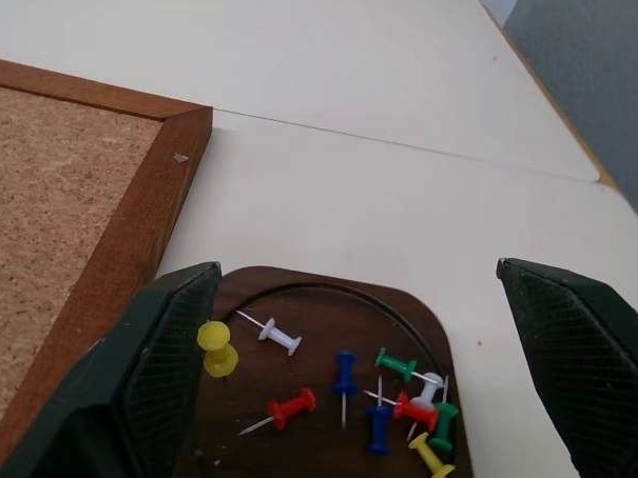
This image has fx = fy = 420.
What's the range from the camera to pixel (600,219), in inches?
10.0 inches
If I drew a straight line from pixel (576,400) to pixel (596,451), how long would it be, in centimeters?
0.8 centimeters
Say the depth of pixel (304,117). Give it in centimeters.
25.0 centimeters
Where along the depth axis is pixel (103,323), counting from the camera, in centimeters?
12.3 centimeters
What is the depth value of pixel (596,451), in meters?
0.069 meters
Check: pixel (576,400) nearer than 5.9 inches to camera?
yes
